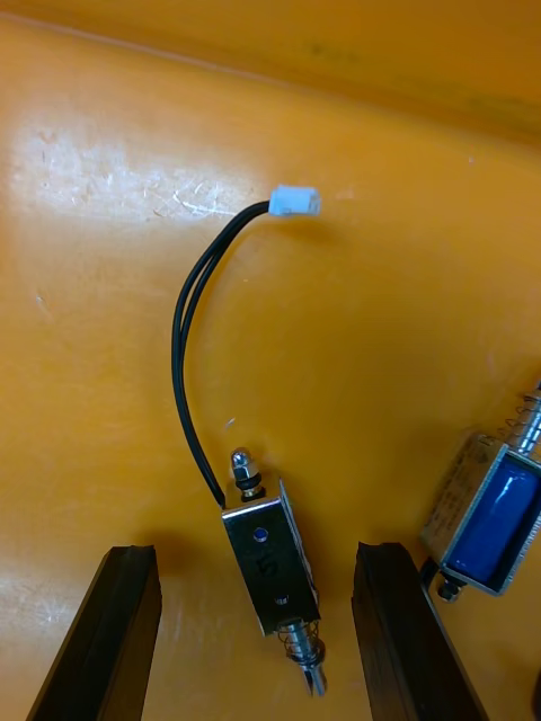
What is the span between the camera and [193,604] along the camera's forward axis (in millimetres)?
112

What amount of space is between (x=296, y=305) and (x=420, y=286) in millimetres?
29

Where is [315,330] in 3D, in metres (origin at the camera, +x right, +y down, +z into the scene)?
(0.013, -0.004, 0.103)

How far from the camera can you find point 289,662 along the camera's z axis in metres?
0.11

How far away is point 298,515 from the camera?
108mm

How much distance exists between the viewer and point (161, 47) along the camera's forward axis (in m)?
0.10

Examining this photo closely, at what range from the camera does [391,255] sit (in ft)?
0.33

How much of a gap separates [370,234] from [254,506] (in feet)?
0.21

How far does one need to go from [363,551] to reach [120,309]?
0.08 metres

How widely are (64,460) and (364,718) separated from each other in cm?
10.3

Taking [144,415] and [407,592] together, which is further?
[144,415]

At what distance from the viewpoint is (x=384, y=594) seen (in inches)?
3.27

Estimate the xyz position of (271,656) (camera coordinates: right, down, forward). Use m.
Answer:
(0.003, 0.079, 0.113)

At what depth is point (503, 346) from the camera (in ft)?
0.34

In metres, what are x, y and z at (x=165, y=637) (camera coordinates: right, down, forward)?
(-0.024, 0.074, 0.113)

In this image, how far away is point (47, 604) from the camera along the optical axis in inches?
4.41

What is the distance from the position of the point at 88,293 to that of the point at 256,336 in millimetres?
40

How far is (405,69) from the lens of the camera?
0.09 meters

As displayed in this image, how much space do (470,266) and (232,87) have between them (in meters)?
0.07

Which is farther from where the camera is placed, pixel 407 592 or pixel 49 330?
pixel 49 330
